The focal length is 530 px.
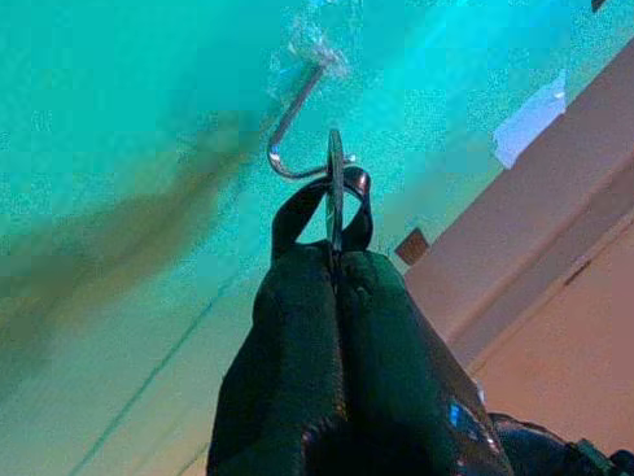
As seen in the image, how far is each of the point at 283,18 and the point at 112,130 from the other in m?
0.033

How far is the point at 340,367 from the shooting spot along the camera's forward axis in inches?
2.62

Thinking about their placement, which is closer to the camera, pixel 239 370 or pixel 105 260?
pixel 239 370

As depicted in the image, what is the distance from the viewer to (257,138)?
0.335 ft

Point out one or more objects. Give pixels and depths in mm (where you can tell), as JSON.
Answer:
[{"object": "key ring", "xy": [332, 190]}, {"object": "hook", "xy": [275, 149], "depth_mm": 109}]

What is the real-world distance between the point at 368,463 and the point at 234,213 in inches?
2.70

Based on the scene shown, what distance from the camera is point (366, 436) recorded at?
0.204 ft

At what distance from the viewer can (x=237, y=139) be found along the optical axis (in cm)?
9.8

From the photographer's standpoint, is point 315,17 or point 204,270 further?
point 204,270

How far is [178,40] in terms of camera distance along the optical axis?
0.074 m

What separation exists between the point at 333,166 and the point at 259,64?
23 millimetres

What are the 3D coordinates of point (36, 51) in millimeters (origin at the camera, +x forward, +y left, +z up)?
(62, 34, 23)

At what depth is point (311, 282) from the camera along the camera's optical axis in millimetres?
83

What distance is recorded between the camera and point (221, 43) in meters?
0.080

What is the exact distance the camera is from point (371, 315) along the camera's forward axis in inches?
2.88

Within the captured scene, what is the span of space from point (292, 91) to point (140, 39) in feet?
0.113

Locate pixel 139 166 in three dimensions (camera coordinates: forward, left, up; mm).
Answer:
(86, 30, 12)
